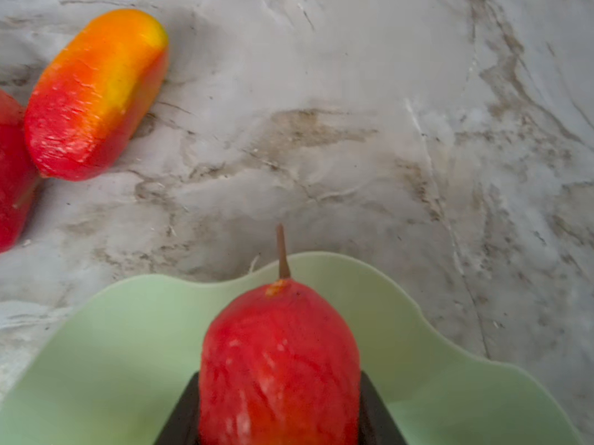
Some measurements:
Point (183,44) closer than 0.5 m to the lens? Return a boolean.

True

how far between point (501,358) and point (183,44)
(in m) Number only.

0.216

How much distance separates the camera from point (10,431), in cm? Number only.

11.5

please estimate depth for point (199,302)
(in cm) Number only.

12.3

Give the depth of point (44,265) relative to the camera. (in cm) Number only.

18.0

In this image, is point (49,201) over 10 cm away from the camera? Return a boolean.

True

